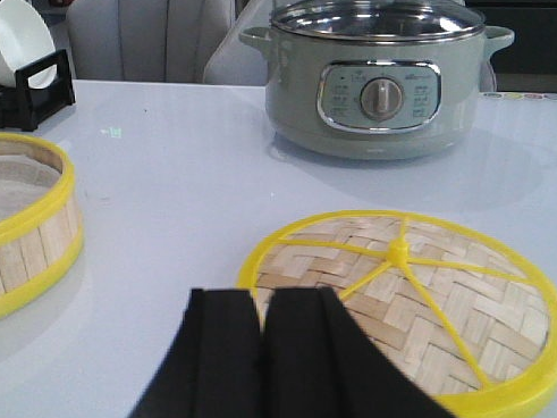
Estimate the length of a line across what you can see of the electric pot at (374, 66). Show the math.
Physical span ≈ 25.1 cm
Edge pixels: (273, 13), (469, 124)
Span in the image = √((469 - 273)² + (124 - 13)²) = 225 px
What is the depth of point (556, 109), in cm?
77.6
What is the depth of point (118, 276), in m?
0.437
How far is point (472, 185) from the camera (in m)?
0.569
